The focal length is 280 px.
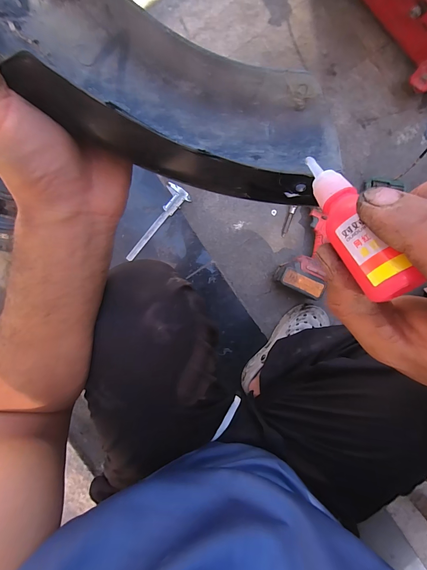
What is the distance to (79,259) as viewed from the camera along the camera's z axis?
0.203 meters

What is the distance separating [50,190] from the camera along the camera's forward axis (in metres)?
0.161

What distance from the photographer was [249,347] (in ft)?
2.438

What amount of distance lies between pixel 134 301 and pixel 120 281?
29 millimetres

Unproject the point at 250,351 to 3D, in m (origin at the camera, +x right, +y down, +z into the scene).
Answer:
(0.099, 0.178, 0.742)

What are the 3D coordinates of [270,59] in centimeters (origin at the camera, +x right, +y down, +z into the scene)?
(14.2, -56.2, 69.5)

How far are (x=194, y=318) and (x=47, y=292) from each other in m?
0.128

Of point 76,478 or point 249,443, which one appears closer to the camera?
point 249,443

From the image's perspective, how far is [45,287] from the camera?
20.1 cm

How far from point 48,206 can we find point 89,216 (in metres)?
0.025

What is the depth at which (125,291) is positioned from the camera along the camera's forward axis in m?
0.263

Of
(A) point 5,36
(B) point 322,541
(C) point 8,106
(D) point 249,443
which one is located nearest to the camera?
(C) point 8,106

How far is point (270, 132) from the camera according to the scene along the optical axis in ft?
0.728

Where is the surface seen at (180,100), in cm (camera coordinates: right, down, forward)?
(-2.6, -14.1, 21.4)

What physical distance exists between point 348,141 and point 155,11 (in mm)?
578

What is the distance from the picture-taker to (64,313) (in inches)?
8.68

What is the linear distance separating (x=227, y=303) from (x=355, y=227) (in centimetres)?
63.0

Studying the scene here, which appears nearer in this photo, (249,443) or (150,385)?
(150,385)

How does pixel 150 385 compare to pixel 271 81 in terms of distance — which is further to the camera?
pixel 150 385

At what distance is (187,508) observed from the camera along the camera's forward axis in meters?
0.245

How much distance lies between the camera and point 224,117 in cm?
22.0

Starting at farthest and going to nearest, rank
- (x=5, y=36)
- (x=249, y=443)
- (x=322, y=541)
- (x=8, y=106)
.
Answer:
1. (x=249, y=443)
2. (x=322, y=541)
3. (x=5, y=36)
4. (x=8, y=106)

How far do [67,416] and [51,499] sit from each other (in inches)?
3.37
